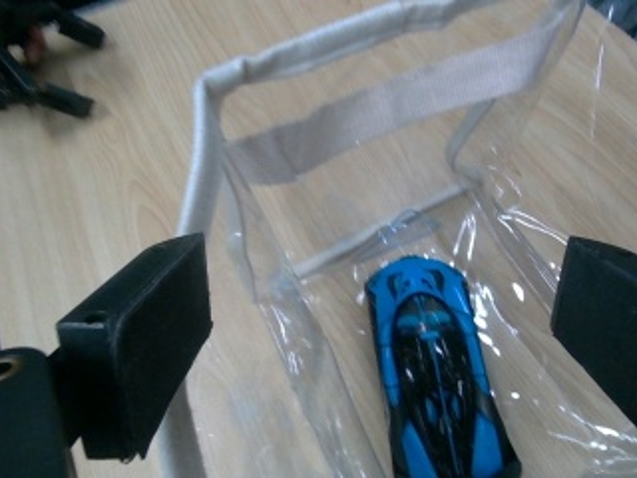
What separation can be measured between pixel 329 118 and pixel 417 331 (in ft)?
0.48

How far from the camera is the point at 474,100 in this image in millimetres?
217

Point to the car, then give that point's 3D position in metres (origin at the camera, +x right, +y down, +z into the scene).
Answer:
[438,389], at (0.071, 0.088, 0.250)

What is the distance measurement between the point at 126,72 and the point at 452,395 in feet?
1.38

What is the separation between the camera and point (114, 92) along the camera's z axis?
0.43 metres

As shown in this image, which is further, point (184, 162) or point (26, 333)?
point (184, 162)

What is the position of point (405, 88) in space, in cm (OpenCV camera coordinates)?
(4.3, -7.4, 21.2)

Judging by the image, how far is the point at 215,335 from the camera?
307 mm

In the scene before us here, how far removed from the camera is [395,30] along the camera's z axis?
0.496 ft

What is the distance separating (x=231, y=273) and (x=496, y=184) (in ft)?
0.72

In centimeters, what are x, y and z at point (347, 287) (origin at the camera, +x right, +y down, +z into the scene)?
(2.1, 3.5, 31.4)

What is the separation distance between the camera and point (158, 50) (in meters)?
0.45

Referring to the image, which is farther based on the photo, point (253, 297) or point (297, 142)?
point (253, 297)

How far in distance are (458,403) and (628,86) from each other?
1.089ft

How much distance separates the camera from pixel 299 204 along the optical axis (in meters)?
0.35

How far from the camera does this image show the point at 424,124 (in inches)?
14.78

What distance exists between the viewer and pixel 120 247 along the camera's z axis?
1.141 feet

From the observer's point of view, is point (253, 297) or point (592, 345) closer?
point (592, 345)
